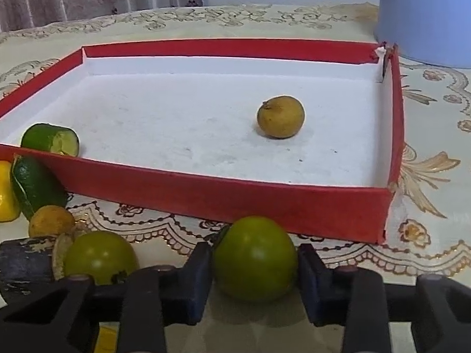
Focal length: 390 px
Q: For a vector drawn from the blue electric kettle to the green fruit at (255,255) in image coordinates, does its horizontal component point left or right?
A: left
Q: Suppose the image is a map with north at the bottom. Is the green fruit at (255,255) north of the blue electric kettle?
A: yes
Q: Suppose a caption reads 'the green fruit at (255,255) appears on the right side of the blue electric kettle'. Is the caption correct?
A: no
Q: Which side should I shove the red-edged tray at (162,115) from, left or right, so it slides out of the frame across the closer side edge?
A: right
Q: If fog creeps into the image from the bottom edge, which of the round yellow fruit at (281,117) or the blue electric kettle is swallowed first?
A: the round yellow fruit
